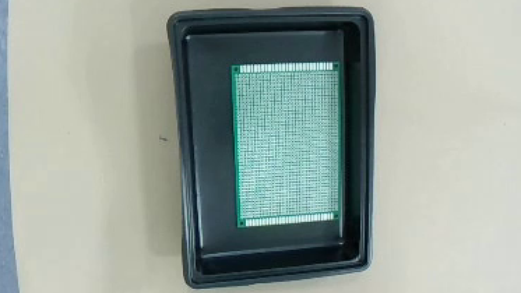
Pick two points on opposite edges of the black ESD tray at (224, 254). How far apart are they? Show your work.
True size ~ 13.1 cm
Opposite edges: (181, 150), (372, 138)
Size in the image = sqrt((372 - 181)**2 + (150 - 138)**2) = 191 px
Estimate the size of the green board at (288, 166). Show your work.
True size ~ 11.9 cm
Opposite edges: (285, 63), (291, 223)
Size in the image = sqrt((291 - 285)**2 + (223 - 63)**2) = 160 px
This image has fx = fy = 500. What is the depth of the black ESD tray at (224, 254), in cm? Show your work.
Distance = focal length * true size / size in the image = 500 * 13.1 / 191 = 34.3 cm
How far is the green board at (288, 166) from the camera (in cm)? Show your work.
Distance = focal length * true size / size in the image = 500 * 11.9 / 160 = 37.2 cm
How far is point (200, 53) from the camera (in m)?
0.339
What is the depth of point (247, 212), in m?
0.370
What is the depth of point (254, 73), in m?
0.346
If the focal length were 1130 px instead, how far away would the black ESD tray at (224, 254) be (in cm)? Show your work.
Distance = focal length * true size / size in the image = 1130 * 13.1 / 191 = 77.5 cm
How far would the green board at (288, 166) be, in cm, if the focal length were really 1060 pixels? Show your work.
Distance = focal length * true size / size in the image = 1060 * 11.9 / 160 = 78.8 cm
